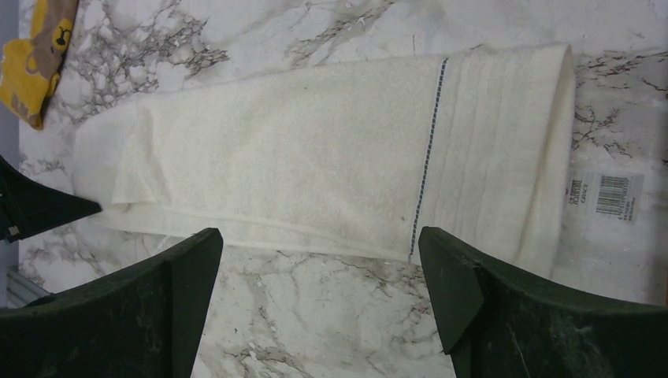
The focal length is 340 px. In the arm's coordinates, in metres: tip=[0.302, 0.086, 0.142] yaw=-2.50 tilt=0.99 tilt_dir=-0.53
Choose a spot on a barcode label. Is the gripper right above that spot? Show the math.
Barcode label: pixel (604, 194)
Going straight down, the gripper lands at: (413, 215)
Error right in the picture ≈ 0.118 m
Error up in the picture ≈ 0.016 m
Picture right, in the arm's axes = (cos(yaw), sin(yaw)) = (cos(-2.50), sin(-2.50)) = (-0.801, -0.598)
Picture up, in the arm's axes = (-sin(yaw), cos(yaw)) = (0.598, -0.801)
Move = error right · picture right + error up · picture up = 0.118 · (-0.801, -0.598) + 0.016 · (0.598, -0.801) = (-0.085, -0.083) m
Target = tip + move = (0.302, 0.086) + (-0.085, -0.083) = (0.217, 0.003) m
Length of the move = √((-0.085)² + (-0.083)²) = 0.119 m
Lined up (within 0.02 m)? 0.119 ≥ 0.02, so no
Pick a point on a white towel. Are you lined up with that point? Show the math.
White towel: pixel (318, 159)
Going straight down, the gripper lands at: (413, 215)
Error right in the picture ≈ -0.084 m
Error up in the picture ≈ 0.048 m
Picture right, in the arm's axes = (cos(yaw), sin(yaw)) = (cos(-2.50), sin(-2.50)) = (-0.801, -0.598)
Picture up, in the arm's axes = (-sin(yaw), cos(yaw)) = (0.598, -0.801)
Move = error right · picture right + error up · picture up = -0.084 · (-0.801, -0.598) + 0.048 · (0.598, -0.801) = (0.096, 0.012) m
Target = tip + move = (0.302, 0.086) + (0.096, 0.012) = (0.398, 0.098) m
Length of the move = √(0.096² + 0.012²) = 0.097 m
Lined up (within 0.02 m)? 0.097 ≥ 0.02, so no
